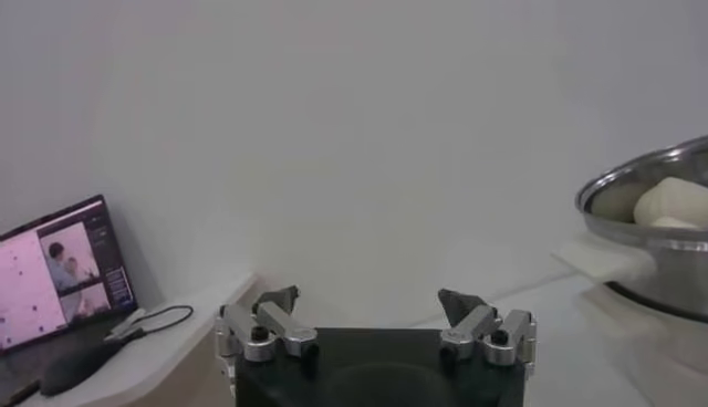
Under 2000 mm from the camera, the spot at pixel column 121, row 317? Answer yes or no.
Yes
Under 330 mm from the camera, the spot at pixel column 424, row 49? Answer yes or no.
No
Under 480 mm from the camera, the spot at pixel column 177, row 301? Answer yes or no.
No
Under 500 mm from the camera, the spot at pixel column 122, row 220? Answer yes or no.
No
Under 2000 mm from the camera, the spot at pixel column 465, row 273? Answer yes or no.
Yes
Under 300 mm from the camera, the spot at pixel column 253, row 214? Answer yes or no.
No
